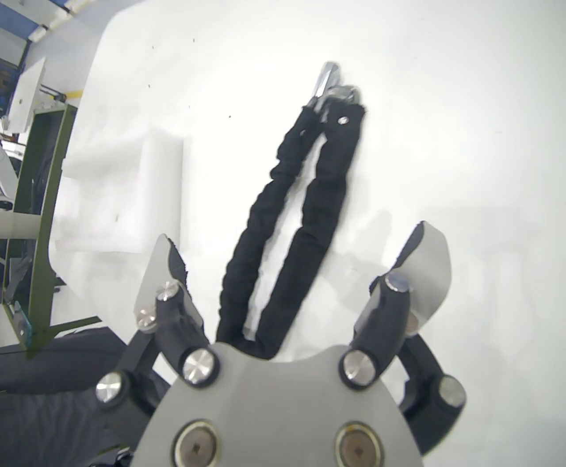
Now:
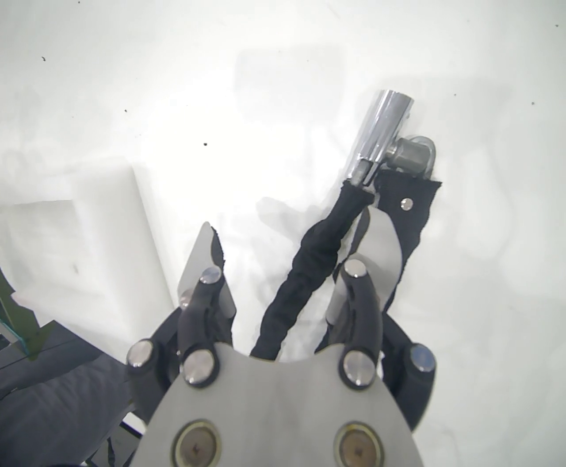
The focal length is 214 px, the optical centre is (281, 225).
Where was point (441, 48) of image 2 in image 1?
[355, 47]
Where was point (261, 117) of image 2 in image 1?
[262, 96]
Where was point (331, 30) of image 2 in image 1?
[300, 51]
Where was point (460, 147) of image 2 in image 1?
[374, 90]
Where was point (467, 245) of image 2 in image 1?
[395, 149]
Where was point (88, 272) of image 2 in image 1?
[126, 218]
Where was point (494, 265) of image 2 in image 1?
[420, 161]
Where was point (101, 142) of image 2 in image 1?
[169, 126]
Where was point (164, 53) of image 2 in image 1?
[217, 75]
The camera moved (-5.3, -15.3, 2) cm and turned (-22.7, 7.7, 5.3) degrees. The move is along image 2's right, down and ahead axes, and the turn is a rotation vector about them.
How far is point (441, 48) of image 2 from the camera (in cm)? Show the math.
Same point in image 1: (355, 47)
Lens distortion: too large to triangulate
Depth ≈ 10.3 cm
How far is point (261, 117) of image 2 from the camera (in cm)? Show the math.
Same point in image 1: (262, 96)
Lens distortion: small
With the camera's turn undone = (262, 96) rotated by (22.7, -7.7, -5.3) degrees = (193, -70)
Shift in y = -70 - 117 = -187 px
Pixels from centre = -70 - 225 = -295 px
Depth = (focal length * move down - pixels from centre * move ahead) / shift = (214 * (-15.3) - (-295) * 2) / (-187) = (-3274.2 - (-590)) / (-187) = -2684.2 / (-187) = 14.4 cm
